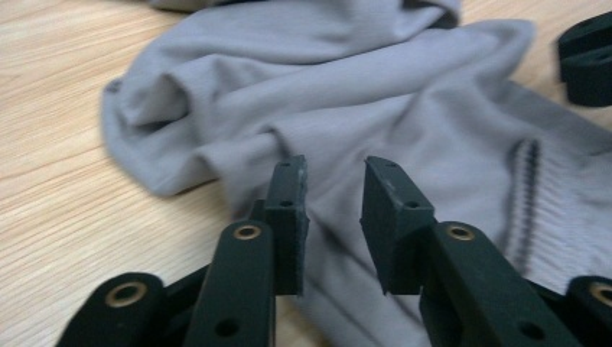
- Which is at a greater distance from the camera, the spot at (x=140, y=227) or the spot at (x=259, y=232)?
- the spot at (x=140, y=227)
- Depth of the spot at (x=139, y=221) from the viewer (inches)? A rough figure will do.
- 5 inches
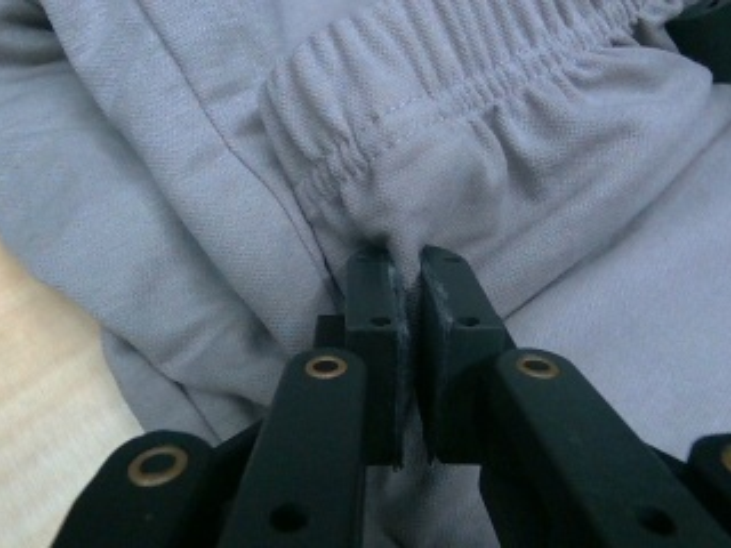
- Which is at a greater distance from the camera, the spot at (x=521, y=206) or the spot at (x=695, y=119)?
- the spot at (x=695, y=119)
- Depth of the spot at (x=167, y=142) from the viewer (inches)? A rough figure will do.
- 4 inches
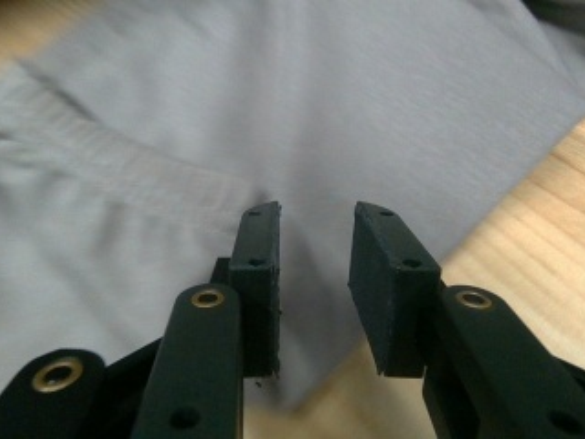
- Which is at a greater distance from the camera, the spot at (x=377, y=247) or the spot at (x=315, y=214)?
- the spot at (x=315, y=214)
- Depth of the spot at (x=556, y=63) from the viewer (inches)? A rough figure will do.
- 7 inches
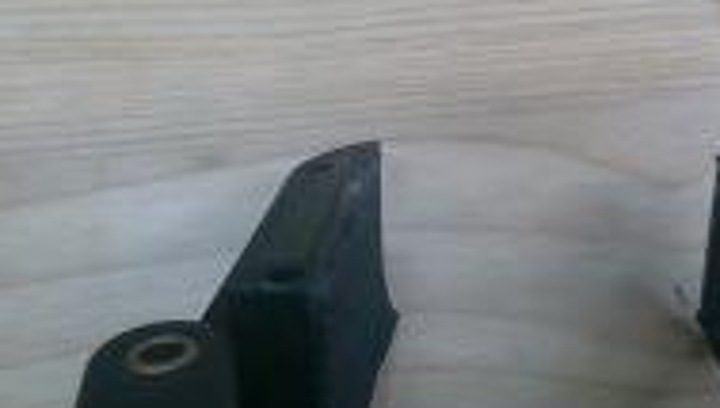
- Which is at a greater distance from the camera, the spot at (x=5, y=55) or the spot at (x=588, y=390)?
- the spot at (x=5, y=55)
- Depth of the spot at (x=443, y=333) from the viewer (inches)? A rough figure will do.
- 5 inches
